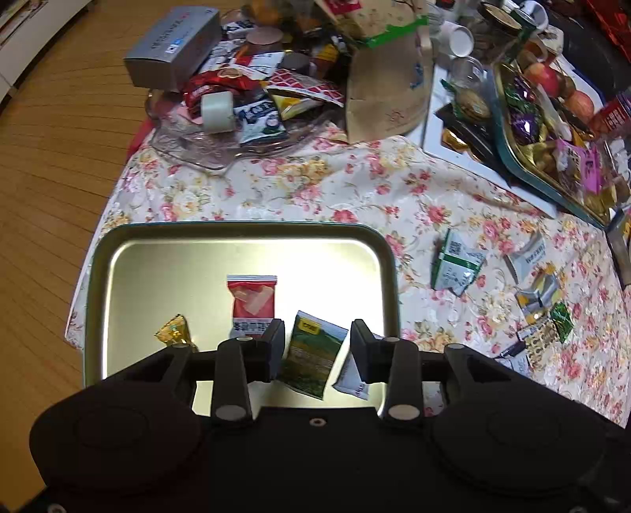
Measured in 3D, the distance from the spot at column 390, row 225 to the spot at column 87, row 264 is 0.351 meters.
The camera's distance to the spot at column 390, row 225 comes out to 0.305 meters.
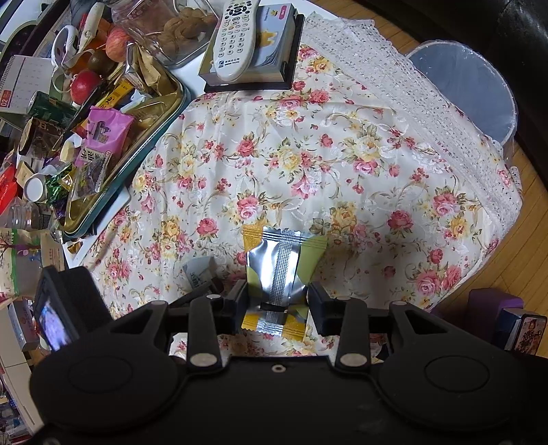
Measured in 3D, the distance from the spot at column 361, row 29 to the spot at column 291, row 244 is 0.323 meters.
The camera's distance to the spot at column 361, row 29 comes out to 0.262 meters.
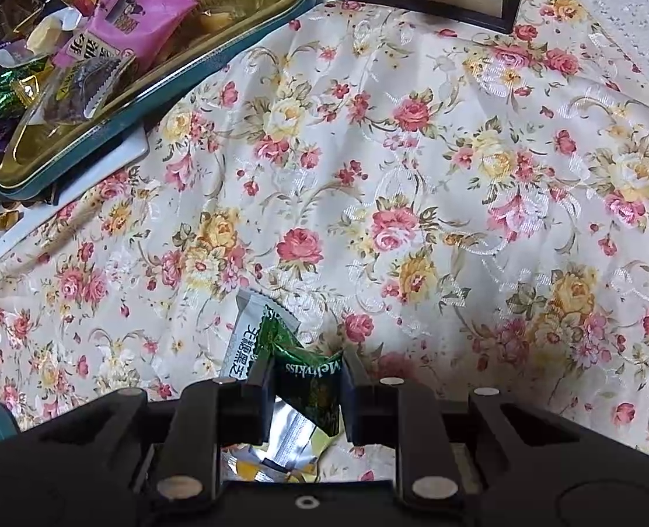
Measured in 3D, the distance from the spot at column 70, row 219 to the spot at column 95, row 0 is 0.177 meters.
The camera's distance to the spot at column 95, row 0 comes out to 0.260 meters.
